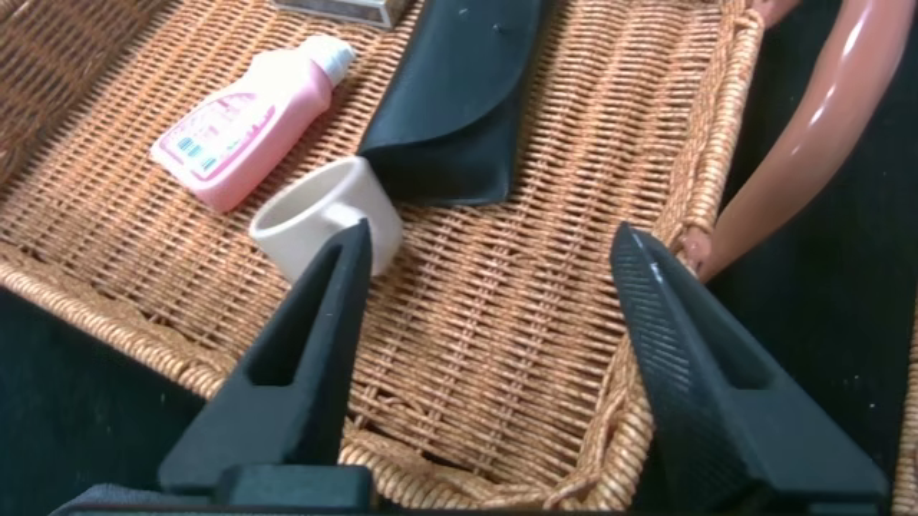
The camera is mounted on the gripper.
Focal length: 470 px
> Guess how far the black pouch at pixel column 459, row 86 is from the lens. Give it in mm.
214 mm
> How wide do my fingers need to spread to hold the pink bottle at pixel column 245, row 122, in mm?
47 mm
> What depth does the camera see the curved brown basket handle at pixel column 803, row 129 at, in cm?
10.1 cm
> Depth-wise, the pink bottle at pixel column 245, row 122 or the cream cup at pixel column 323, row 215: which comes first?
The cream cup
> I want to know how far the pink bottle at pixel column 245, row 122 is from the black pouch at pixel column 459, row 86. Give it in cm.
11.4 cm
